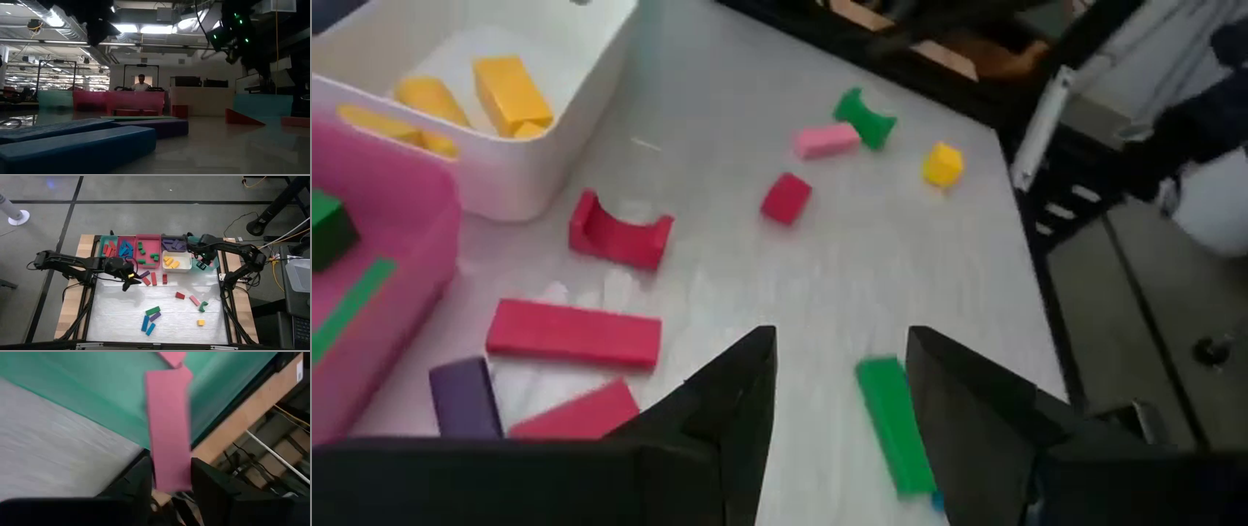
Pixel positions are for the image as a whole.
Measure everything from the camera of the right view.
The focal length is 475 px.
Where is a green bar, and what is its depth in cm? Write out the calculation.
Position in the image: (892, 429)
Endpoints: (875, 358), (916, 495)
Size in pixels = sqrt((916 - 875)^2 + (495 - 358)^2) = 143 px
Physical size: about 9.0 cm
Distance from the camera = focal length * physical size / size in pixels = 475 * 9.0 / 143 = 29.9 cm
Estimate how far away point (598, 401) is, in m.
0.253
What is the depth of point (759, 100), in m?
0.477
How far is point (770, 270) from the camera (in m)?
0.364
